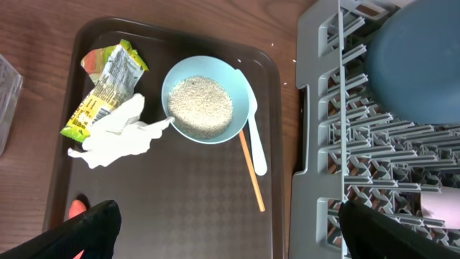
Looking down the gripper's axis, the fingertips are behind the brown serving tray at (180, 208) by 6.4 in.
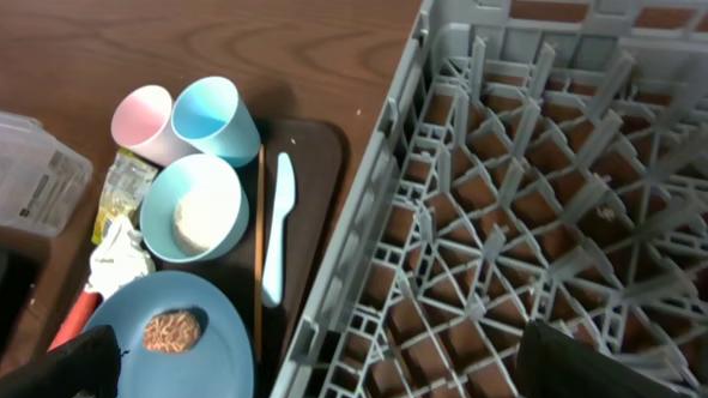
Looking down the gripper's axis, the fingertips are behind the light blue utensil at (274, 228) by 11.7 in.
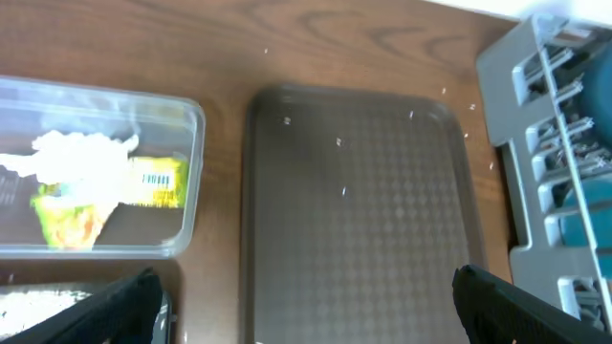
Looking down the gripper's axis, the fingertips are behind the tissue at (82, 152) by 8.7 in.
